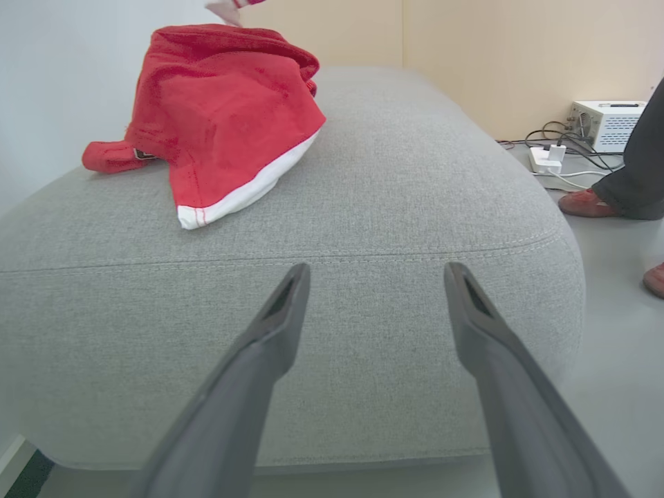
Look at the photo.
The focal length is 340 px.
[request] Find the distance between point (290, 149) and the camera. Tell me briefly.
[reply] The depth is 269 mm.
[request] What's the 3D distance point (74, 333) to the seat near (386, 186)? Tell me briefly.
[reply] 244 mm or so.
